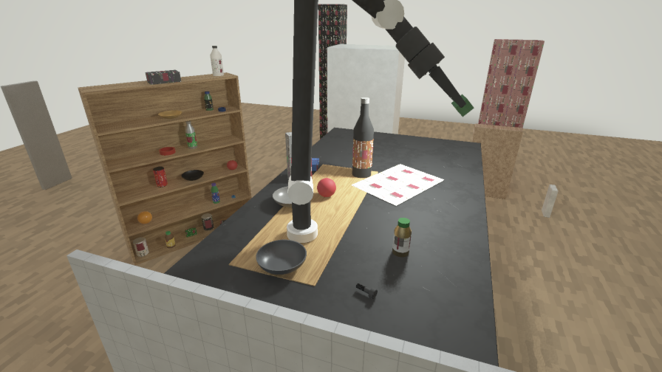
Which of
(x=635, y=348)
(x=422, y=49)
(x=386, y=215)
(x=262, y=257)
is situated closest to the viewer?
(x=422, y=49)

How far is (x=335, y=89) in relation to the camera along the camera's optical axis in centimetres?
274.4

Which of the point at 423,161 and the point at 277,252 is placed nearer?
the point at 277,252

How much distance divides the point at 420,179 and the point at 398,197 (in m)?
0.180

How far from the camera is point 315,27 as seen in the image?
77.2 centimetres

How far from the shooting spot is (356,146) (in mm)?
1327

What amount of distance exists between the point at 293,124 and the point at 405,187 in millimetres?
590

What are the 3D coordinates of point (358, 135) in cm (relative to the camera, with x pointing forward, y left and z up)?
(130.2, -10.2, 18.6)

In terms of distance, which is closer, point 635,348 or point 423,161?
point 423,161

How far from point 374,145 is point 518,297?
1246 mm

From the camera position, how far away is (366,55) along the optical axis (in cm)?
256.1

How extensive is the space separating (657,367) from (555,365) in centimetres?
46.2

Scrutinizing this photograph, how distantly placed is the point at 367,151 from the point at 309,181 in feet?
1.493

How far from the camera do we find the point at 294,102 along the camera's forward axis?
83.9 cm

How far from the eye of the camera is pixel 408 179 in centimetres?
136.2

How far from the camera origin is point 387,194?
1.252 m

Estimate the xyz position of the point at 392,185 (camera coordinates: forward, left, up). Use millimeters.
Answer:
(1316, -229, 1)

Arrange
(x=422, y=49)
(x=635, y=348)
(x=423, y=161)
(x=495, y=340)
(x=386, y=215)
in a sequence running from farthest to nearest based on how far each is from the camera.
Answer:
1. (x=635, y=348)
2. (x=423, y=161)
3. (x=386, y=215)
4. (x=422, y=49)
5. (x=495, y=340)

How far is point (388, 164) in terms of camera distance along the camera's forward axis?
1499 mm

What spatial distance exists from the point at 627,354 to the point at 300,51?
207.1cm

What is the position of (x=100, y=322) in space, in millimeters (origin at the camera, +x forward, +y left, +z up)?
(715, 467, -276)

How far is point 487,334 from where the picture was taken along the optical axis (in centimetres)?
71.5
